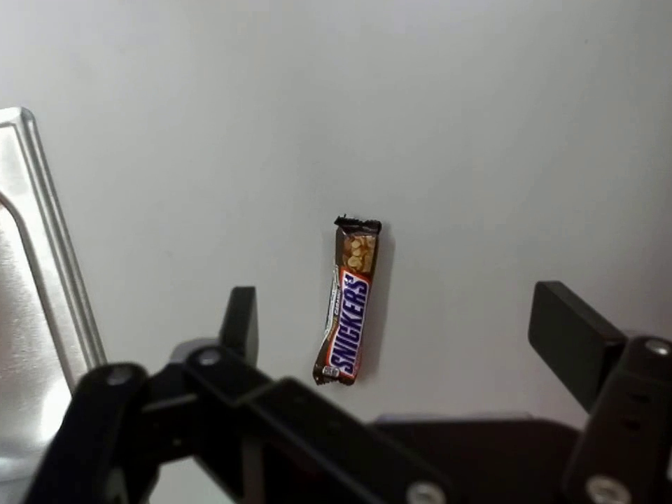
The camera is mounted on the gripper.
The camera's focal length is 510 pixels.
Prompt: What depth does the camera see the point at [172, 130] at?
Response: 13.7 inches

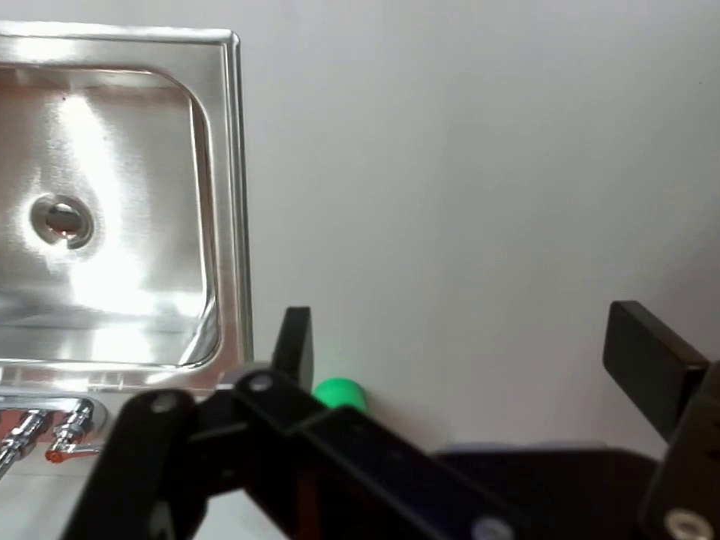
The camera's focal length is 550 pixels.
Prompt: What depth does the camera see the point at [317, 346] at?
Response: 22.4 inches

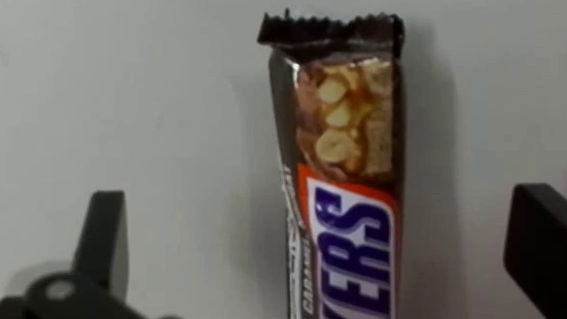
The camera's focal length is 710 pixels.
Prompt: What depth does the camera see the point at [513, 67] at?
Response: 7.3 inches

